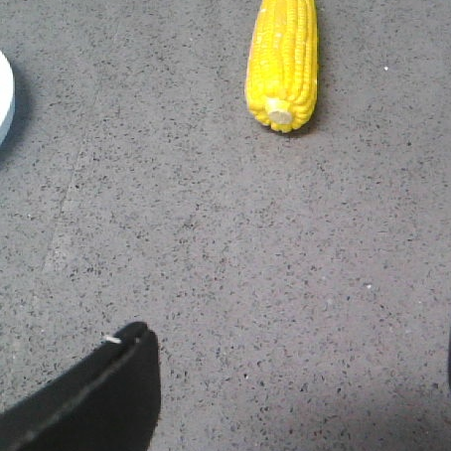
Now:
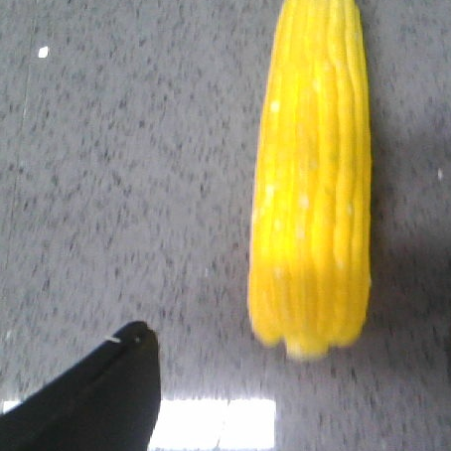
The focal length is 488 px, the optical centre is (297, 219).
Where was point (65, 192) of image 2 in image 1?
[135, 72]
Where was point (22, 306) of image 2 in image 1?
[102, 122]
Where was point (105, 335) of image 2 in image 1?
[153, 136]
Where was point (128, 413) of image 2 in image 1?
on the gripper
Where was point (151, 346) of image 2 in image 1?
on the gripper
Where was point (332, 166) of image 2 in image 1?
[293, 26]
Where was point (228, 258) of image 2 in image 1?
[233, 103]
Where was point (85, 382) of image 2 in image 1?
on the gripper
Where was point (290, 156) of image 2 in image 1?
[271, 23]
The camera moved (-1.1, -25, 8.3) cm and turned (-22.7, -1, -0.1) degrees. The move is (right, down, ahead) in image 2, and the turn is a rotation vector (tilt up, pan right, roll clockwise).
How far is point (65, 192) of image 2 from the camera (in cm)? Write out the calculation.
Same point in image 1: (135, 72)
Lens distortion: small
Corrected for the turn = (135, 72) rotated by (22.7, 1, 0.1) degrees = (108, -181)
Disparity in y = -181 - 192 = -373 px
Pixels from centre = -181 - 219 = -400 px
Depth = (focal length * move down - pixels from centre * move ahead) / disparity = (488 * (-25) - (-400) * 8.3) / (-373) = (-12200 - (-3320)) / (-373) = -8880 / (-373) = 23.8 cm
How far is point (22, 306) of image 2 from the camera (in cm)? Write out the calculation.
Same point in image 1: (102, 122)
Lens distortion: small
Corrected for the turn = (102, 122) rotated by (22.7, 1, 0.1) degrees = (78, -108)
Disparity in y = -108 - 306 = -414 px
Pixels from centre = -108 - 219 = -327 px
Depth = (focal length * move down - pixels from centre * move ahead) / disparity = (488 * (-25) - (-327) * 8.3) / (-414) = (-12200 - (-2714.1)) / (-414) = -9485.9 / (-414) = 22.9 cm
